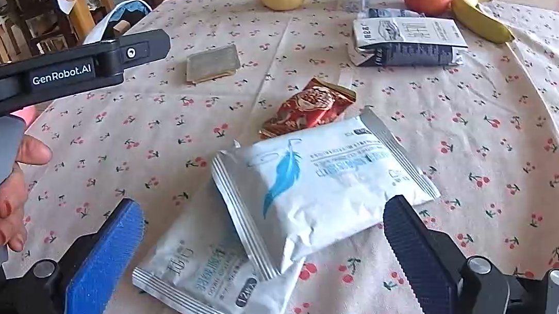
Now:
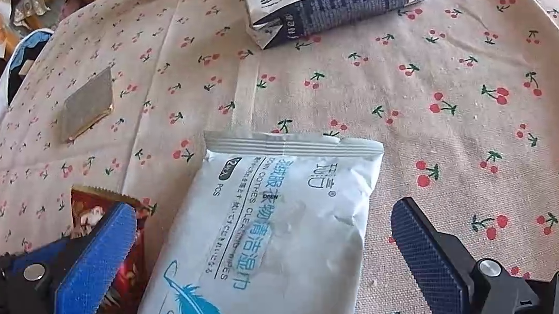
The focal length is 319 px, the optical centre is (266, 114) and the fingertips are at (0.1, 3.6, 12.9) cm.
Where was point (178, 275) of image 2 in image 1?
[296, 145]
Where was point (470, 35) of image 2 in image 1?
[484, 90]
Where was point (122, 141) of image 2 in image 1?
[246, 93]
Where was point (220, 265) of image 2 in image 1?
[319, 159]
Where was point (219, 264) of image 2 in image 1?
[319, 159]
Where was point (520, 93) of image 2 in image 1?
[507, 125]
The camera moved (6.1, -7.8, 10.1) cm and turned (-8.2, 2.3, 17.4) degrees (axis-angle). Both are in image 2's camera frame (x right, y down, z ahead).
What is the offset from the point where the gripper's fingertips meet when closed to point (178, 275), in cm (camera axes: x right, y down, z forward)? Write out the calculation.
Same point in image 1: (296, 145)
Lens distortion: too large to triangulate
Estimated depth ≈ 12.2 cm
Right of the camera ≈ -3.8 cm
Down from the camera ≈ 7.0 cm
From the fingertips = (right, down, depth) − fingertips = (-3.8, 7.0, 12.2) − (0.1, 3.6, 12.9) = (-3.9, 3.4, -0.7) cm
Would closing now pinch that exact spot? no
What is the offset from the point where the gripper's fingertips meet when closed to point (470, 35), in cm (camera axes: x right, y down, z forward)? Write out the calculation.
Same point in image 1: (484, 90)
Lens distortion: too large to triangulate
Estimated depth ≈ 17.1 cm
Right of the camera ≈ 13.2 cm
Down from the camera ≈ -5.1 cm
From the fingertips = (right, down, depth) − fingertips = (13.2, -5.1, 17.1) − (0.1, 3.6, 12.9) = (13.1, -8.7, 4.2) cm
Would closing now pinch that exact spot? no
